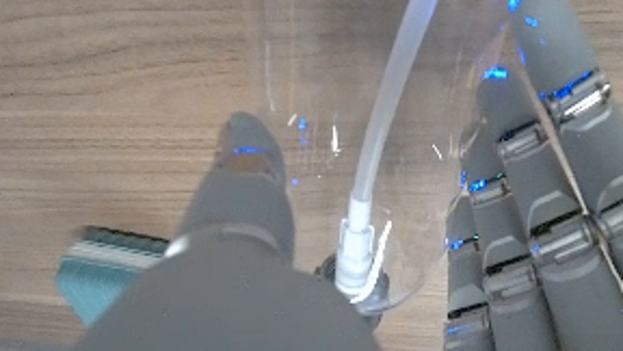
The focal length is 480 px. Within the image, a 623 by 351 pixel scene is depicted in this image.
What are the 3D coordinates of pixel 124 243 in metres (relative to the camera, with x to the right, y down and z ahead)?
(-0.126, 0.048, 0.384)

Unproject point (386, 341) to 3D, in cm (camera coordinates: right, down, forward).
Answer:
(6.1, 12.7, 38.9)

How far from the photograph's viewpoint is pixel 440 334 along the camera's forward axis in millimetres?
359

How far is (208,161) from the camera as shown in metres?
0.32

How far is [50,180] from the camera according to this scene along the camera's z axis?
38.2cm

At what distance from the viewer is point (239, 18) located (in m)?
0.25

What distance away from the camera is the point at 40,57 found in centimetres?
31.3

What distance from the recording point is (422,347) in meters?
0.38

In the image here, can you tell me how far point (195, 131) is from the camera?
30.9cm

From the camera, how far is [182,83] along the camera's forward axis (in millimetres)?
291

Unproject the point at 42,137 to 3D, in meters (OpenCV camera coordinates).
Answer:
(-0.156, -0.016, 0.355)

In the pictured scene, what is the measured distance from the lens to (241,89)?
0.28 meters
